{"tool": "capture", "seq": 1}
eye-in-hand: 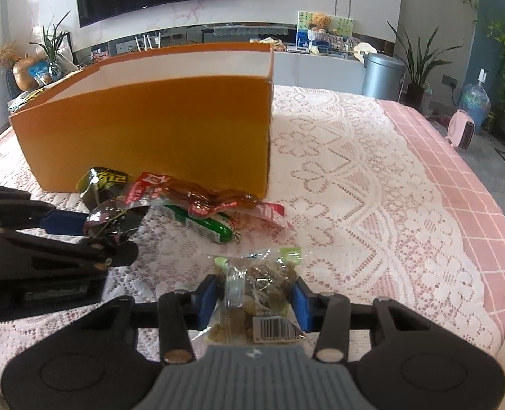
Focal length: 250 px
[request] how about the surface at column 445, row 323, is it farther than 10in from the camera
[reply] No.
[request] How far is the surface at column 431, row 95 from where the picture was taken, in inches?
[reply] 59.3
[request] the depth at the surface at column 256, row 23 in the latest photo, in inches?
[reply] 59.3
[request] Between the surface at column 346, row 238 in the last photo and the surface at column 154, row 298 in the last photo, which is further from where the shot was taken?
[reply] surface at column 346, row 238 in the last photo
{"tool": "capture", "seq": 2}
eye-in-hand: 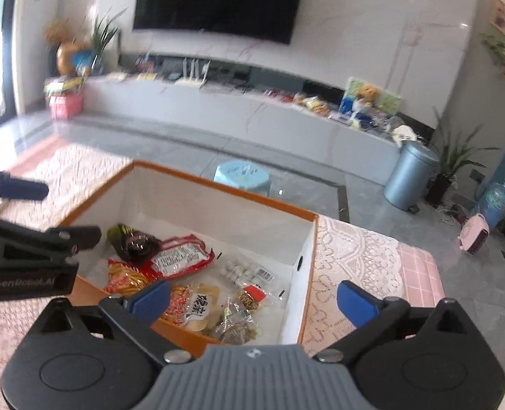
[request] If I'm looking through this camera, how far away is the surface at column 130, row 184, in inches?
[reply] 14.8
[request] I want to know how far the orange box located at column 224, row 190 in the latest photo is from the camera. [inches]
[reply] 14.0
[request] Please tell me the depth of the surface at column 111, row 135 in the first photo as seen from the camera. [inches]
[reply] 7.8
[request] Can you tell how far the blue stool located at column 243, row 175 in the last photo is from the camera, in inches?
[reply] 42.6
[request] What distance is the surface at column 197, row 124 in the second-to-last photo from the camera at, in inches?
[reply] 7.4
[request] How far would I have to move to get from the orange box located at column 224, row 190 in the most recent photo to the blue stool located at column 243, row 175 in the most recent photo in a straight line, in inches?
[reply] 28.8
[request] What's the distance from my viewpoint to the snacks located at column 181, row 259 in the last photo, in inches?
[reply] 13.3
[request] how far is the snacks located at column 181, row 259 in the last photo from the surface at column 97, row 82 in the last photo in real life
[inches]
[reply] 78.3
